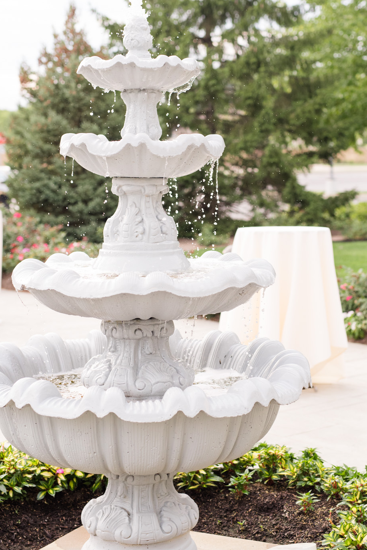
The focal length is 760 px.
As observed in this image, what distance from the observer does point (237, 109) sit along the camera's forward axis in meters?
15.4

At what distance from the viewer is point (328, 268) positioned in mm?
6199

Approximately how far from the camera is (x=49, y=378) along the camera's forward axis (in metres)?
3.61

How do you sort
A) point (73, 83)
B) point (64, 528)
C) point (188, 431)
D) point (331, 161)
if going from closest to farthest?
1. point (188, 431)
2. point (64, 528)
3. point (73, 83)
4. point (331, 161)

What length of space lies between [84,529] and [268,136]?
12545 millimetres

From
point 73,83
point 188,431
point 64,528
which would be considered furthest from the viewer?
point 73,83

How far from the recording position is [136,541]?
320 centimetres

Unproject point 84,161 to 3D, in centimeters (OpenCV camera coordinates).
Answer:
(-41, -47, 310)

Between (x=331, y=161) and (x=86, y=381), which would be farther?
(x=331, y=161)

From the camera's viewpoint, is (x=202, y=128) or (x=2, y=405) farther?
(x=202, y=128)

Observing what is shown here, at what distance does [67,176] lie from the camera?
1498 centimetres

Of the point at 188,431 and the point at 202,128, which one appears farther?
the point at 202,128

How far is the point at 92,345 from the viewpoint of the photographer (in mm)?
3813

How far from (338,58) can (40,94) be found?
1000 cm

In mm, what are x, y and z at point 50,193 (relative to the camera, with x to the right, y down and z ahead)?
(-2595, -1598, 14782)

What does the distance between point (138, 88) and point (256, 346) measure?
4.30ft

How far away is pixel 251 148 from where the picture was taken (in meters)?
15.1

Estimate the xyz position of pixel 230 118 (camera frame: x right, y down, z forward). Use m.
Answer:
(1.00, -3.32, 15.94)

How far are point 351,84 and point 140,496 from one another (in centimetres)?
1970

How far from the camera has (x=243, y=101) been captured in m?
15.2

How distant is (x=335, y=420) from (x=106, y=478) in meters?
1.94

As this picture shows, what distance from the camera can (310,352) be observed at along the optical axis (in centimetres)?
607

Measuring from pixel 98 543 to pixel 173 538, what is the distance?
317 millimetres
